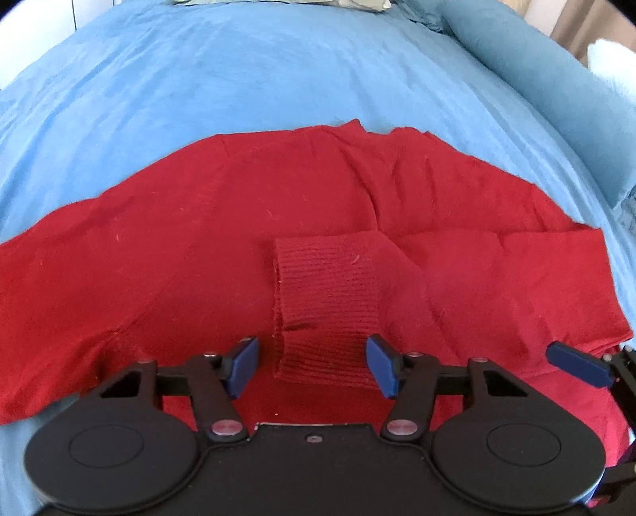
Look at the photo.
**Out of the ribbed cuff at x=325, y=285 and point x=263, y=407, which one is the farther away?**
The ribbed cuff at x=325, y=285

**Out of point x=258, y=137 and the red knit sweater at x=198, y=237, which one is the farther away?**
Point x=258, y=137

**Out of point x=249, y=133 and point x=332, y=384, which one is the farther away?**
Point x=249, y=133

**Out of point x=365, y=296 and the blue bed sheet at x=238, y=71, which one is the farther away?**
The blue bed sheet at x=238, y=71

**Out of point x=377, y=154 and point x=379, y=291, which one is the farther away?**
Point x=377, y=154

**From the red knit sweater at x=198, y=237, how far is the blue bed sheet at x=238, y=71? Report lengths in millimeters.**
270 mm

